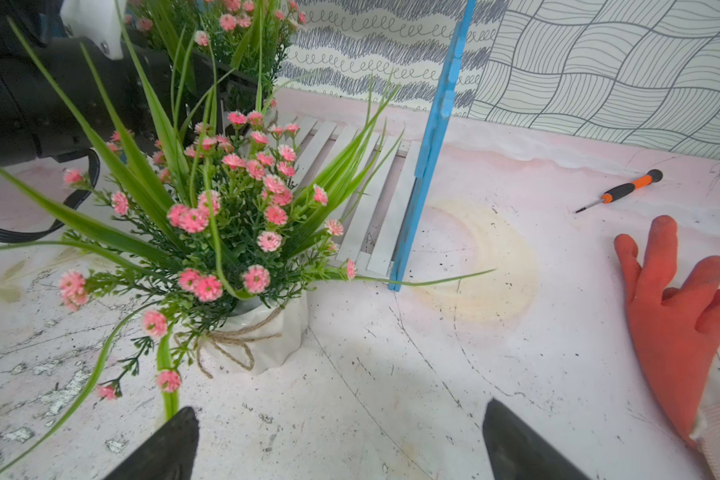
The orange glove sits 12.3 inches from the gripper's fingertips.
